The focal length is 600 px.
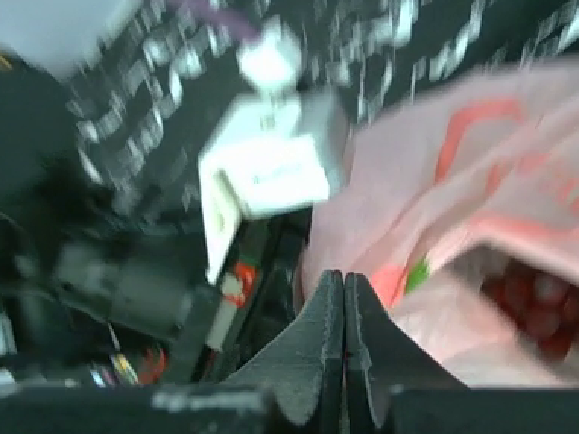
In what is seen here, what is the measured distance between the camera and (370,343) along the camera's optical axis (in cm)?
9.5

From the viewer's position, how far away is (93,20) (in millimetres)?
636

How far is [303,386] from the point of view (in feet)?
0.260

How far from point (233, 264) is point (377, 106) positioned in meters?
0.278

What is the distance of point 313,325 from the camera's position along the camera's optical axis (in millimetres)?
106

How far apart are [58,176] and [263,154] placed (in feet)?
0.299

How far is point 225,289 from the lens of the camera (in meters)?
0.230

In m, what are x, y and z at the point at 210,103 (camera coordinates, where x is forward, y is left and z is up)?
(0.544, 0.070, 0.102)

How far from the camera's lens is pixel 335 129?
0.685 feet

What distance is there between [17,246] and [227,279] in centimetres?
8.7

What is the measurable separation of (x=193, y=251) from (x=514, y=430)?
22.1 centimetres

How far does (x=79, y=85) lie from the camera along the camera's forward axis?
2.055 feet

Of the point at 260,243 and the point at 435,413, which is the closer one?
the point at 435,413

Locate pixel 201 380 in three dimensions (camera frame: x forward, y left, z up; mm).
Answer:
(260, 37, -70)

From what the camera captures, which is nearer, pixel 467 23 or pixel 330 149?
pixel 330 149

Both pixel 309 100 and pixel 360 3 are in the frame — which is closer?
pixel 309 100

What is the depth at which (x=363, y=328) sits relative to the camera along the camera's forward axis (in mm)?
103
